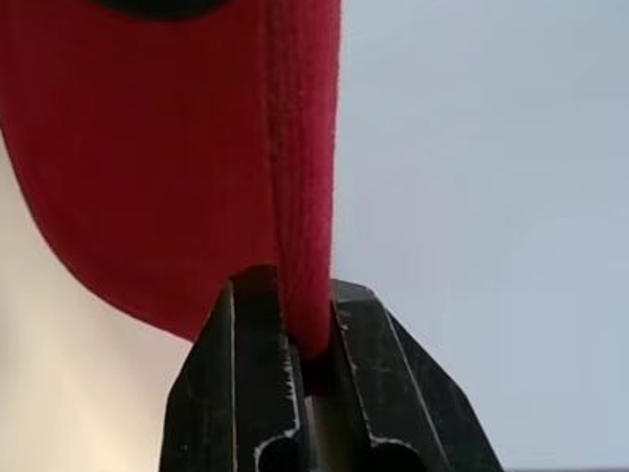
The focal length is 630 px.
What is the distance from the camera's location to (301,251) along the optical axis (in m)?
0.07

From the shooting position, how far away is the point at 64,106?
19.5cm

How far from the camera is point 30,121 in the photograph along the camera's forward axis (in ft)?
0.65

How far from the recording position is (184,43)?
0.18 m

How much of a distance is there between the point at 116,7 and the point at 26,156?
0.06 m

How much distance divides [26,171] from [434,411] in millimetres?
179

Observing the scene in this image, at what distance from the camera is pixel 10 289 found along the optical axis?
0.25 m

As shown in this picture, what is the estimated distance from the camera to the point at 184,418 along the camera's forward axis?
0.07 m

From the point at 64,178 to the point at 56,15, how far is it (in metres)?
0.05

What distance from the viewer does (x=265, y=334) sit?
0.241 feet

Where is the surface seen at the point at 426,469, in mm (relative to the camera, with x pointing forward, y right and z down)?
(63, 11, 23)

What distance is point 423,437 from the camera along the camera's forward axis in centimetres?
6.5

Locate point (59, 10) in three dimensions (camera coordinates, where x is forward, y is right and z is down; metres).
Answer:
(0.184, -0.077, -0.068)

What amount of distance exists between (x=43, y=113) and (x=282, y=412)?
167 millimetres

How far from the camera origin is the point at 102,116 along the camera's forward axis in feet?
0.64

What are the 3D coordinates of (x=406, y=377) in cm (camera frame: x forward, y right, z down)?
(7.1, 1.0, 1.6)

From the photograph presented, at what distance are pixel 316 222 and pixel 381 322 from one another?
0.052 feet

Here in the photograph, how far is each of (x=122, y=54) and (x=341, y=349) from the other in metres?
0.15
